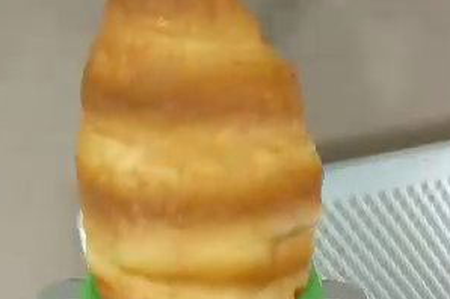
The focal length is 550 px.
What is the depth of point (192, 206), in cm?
9.7
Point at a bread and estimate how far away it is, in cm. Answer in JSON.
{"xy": [198, 166], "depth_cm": 9.8}
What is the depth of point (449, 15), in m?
0.251
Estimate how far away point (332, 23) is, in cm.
25.0
